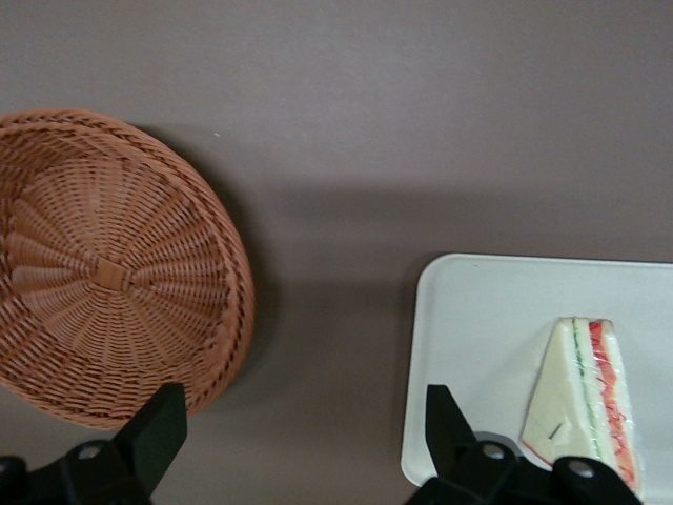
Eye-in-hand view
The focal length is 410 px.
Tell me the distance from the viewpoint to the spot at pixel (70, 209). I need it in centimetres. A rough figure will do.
About 37 centimetres
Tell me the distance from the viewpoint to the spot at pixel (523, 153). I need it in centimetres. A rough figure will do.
About 34 centimetres
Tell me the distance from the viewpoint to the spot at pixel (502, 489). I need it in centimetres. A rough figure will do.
About 9 centimetres
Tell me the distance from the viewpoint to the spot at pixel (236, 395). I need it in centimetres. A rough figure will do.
About 43 centimetres
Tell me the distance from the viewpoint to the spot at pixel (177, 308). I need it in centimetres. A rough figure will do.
About 39 centimetres
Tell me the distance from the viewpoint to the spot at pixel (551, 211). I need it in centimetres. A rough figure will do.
About 36 centimetres
